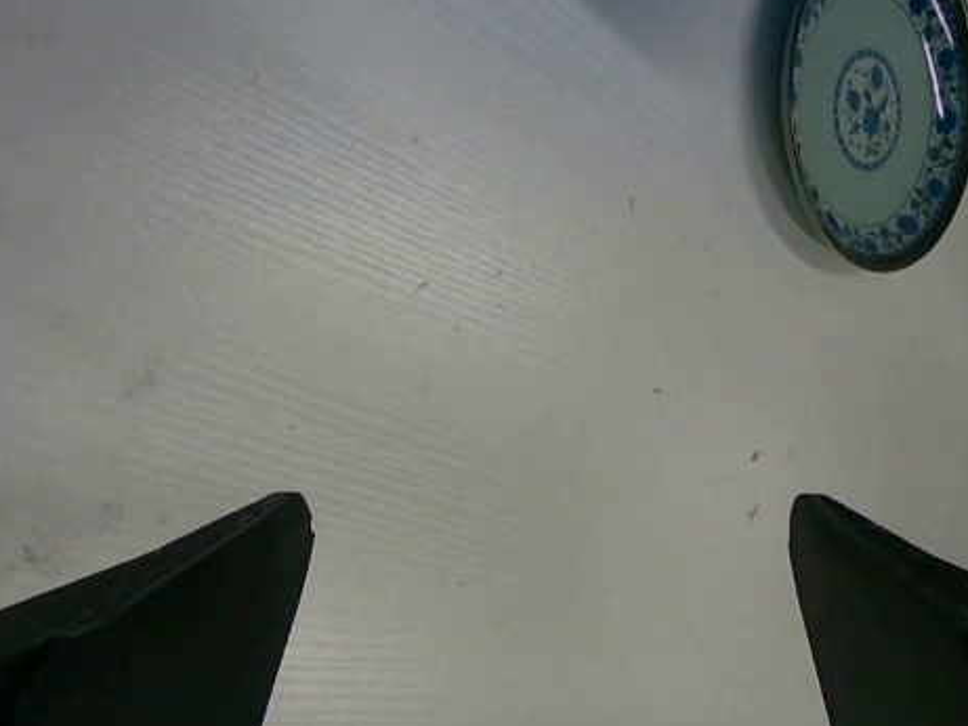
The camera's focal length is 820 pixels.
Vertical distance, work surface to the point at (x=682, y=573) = 0.0 centimeters.
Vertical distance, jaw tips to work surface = 11.6 centimeters.
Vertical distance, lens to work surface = 23.3 centimeters.
